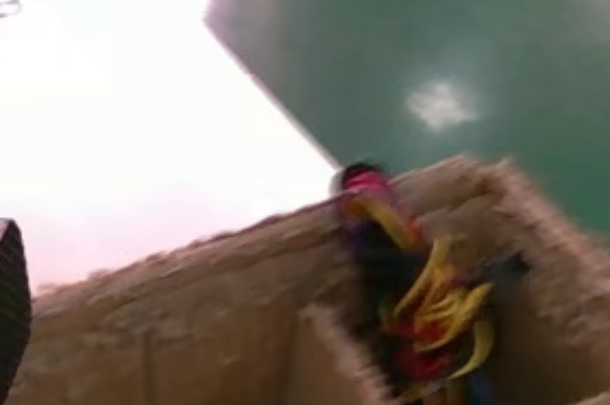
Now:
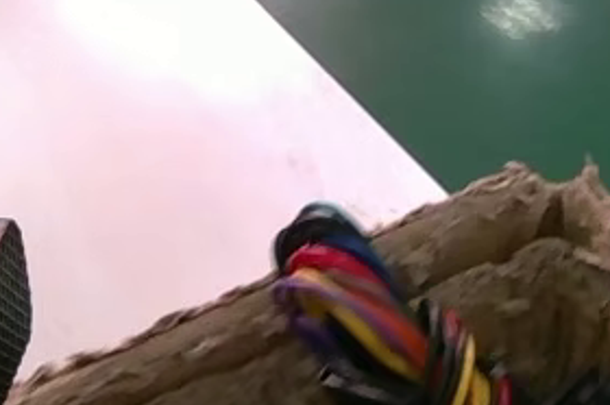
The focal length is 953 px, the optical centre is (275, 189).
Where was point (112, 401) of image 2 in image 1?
[239, 259]
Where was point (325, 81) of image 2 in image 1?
[294, 132]
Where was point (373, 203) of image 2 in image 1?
hidden
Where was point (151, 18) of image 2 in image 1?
[150, 69]
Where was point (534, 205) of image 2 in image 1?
[476, 177]
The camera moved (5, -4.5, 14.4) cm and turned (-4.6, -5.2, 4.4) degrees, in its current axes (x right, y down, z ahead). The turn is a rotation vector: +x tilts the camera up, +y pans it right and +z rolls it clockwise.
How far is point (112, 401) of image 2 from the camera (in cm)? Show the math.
Same point in image 1: (239, 259)
Lens distortion: small
Corrected for the turn = (239, 259) rotated by (4.6, 5.2, -4.4) degrees = (328, 182)
Disparity in y = 182 − 401 = -219 px
Pixels from centre = 182 − 189 = -7 px
Depth = (focal length × move down − pixels from centre × move ahead) ÷ disparity = (953 × (-4.5) − (-7) × 14.4) ÷ (-219) = (-4288.5 − (-100.8)) ÷ (-219) = -4187.7 ÷ (-219) = 19.1 cm
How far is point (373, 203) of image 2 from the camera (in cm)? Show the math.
Same point in image 1: hidden, so can't triangulate
Estimated depth ≈ 61.8 cm
